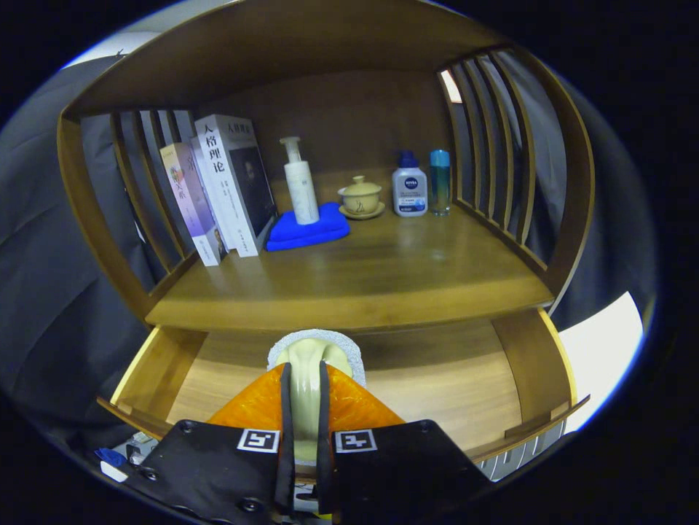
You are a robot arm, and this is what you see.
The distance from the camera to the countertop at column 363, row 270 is 29 centimeters.
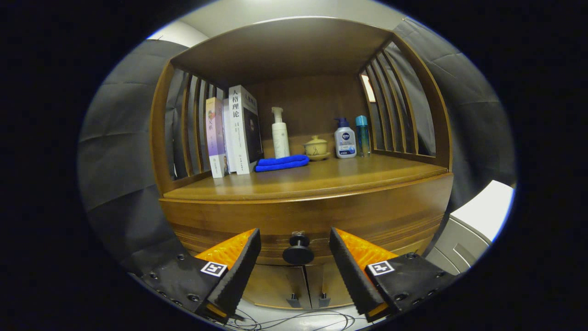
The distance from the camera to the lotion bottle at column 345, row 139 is 41 centimeters.
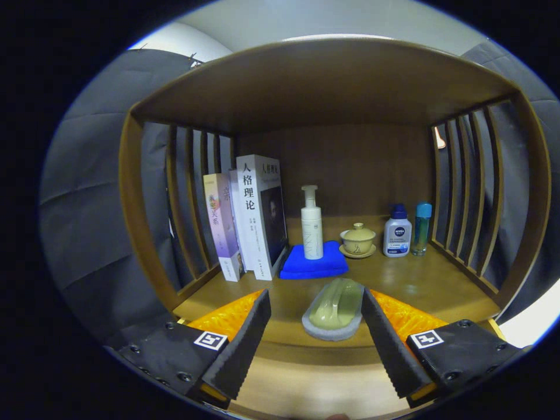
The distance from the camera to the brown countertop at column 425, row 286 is 23 centimeters.
